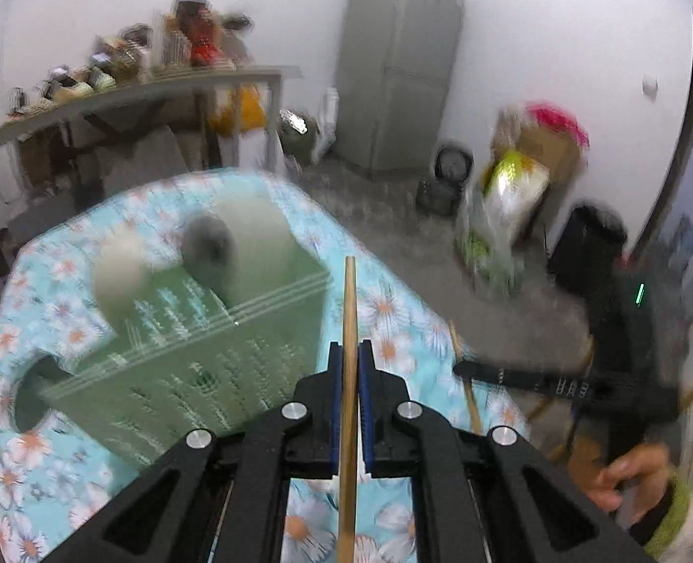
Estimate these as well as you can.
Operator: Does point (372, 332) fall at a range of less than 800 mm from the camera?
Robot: yes
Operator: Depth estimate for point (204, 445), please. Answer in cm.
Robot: around 6.2 cm
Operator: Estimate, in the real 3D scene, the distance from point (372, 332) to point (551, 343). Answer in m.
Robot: around 1.102 m
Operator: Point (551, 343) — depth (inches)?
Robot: around 40.5 in
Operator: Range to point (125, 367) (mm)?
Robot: around 102 mm
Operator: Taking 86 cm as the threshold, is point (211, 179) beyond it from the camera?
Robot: no
